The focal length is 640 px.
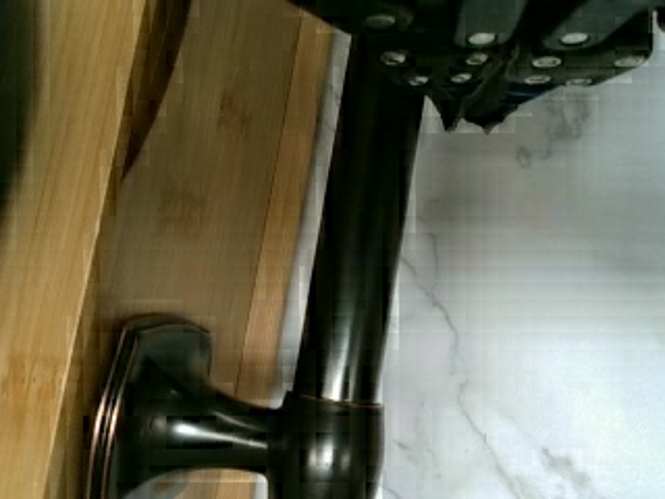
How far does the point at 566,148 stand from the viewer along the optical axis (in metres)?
0.219

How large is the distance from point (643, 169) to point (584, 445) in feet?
0.303

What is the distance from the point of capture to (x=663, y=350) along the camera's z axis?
205 millimetres

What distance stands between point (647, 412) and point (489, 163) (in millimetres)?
95

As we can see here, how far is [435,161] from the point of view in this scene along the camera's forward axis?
0.229 meters

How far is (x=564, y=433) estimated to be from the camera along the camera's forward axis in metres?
0.208

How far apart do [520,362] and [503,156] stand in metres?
0.071

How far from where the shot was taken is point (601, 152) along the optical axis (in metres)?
0.216

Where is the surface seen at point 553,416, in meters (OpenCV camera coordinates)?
(0.072, 0.054, 0.210)

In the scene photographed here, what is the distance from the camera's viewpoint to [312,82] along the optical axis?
0.232 m

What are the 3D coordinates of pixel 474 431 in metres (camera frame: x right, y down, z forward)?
(0.048, 0.061, 0.215)

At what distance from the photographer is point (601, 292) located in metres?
0.211

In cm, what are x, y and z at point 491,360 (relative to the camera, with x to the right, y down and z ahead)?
(5.4, 3.8, 21.7)

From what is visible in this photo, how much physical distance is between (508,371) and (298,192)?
0.313ft

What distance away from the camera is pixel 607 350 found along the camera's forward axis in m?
0.209

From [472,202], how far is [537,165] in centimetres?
2.5

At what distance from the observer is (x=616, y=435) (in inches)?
8.04
